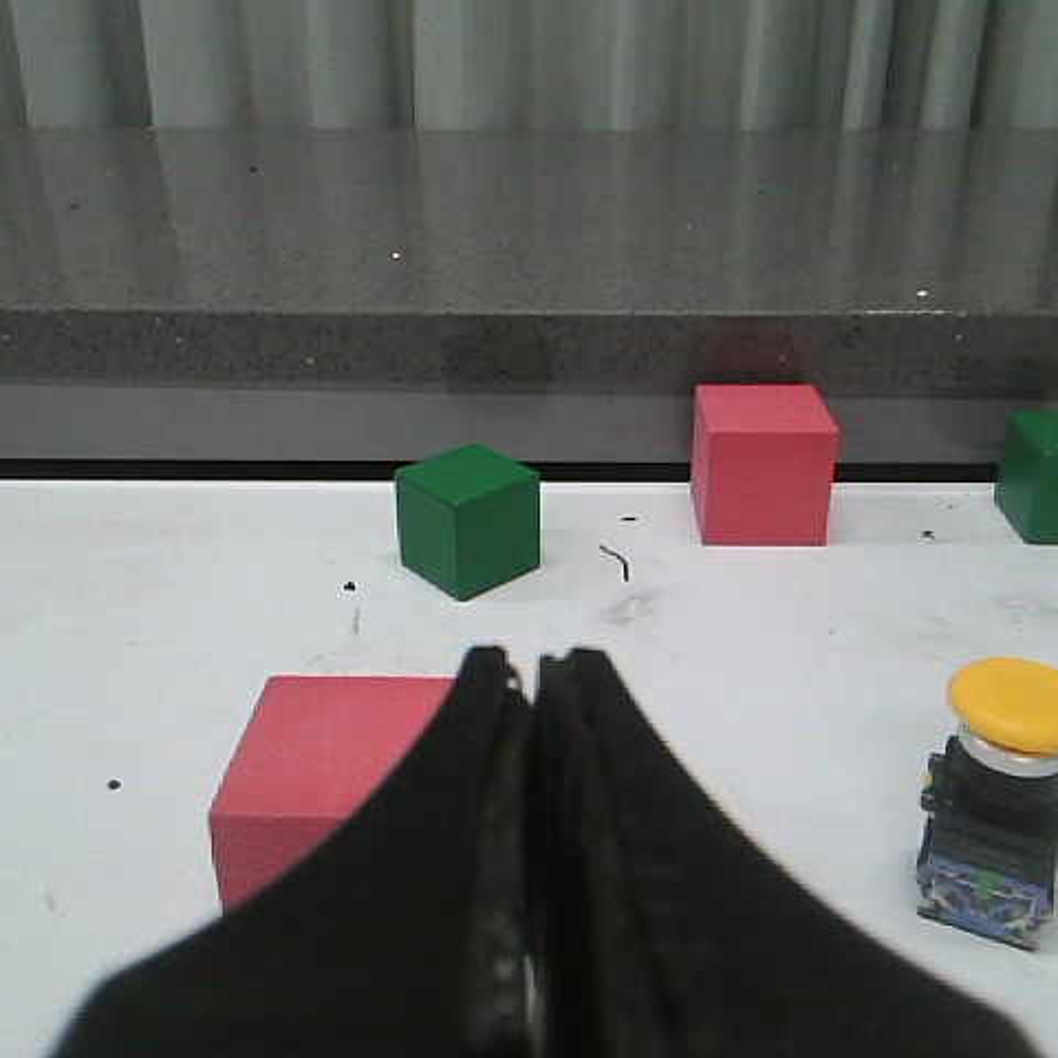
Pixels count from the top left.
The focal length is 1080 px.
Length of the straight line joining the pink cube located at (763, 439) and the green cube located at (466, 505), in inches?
Approx. 5.5 inches

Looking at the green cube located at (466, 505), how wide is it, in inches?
Approx. 2.5 inches

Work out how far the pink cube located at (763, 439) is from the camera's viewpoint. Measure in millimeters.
Approx. 494 millimeters

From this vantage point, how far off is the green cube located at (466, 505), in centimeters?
Approx. 46.0 centimeters

